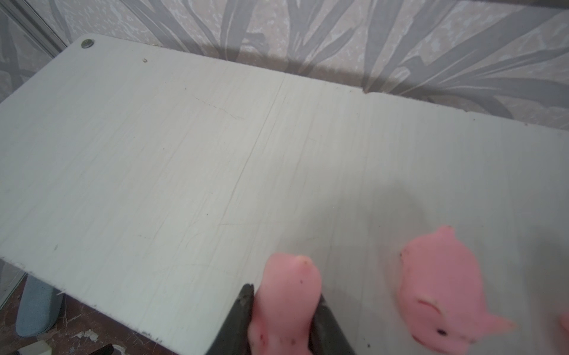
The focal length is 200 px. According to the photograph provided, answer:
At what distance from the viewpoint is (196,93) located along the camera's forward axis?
6.96 inches

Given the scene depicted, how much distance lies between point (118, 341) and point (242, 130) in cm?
50.0

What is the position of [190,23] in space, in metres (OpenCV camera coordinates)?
(-0.151, -0.256, 0.354)

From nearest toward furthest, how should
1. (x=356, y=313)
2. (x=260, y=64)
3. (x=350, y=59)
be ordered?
(x=356, y=313) → (x=350, y=59) → (x=260, y=64)

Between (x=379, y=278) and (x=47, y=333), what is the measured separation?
0.647 meters

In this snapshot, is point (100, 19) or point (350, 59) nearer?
point (350, 59)

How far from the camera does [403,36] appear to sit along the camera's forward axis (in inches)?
11.12

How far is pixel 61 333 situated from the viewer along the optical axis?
1.329 ft

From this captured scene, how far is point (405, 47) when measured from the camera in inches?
11.53

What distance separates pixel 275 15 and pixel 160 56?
0.640 ft

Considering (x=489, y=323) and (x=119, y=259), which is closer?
(x=489, y=323)

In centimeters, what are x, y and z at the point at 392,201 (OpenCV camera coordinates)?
(7.4, 1.3, 12.7)

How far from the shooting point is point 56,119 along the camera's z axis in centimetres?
17.1

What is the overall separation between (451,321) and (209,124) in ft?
0.573

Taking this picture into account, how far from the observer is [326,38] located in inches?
12.34

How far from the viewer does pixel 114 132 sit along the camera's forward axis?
162 millimetres

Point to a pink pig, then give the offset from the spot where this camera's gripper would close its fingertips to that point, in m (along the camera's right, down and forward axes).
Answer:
(287, 310), offset (0.005, -0.007, -0.023)

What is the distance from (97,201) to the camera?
13.6 centimetres
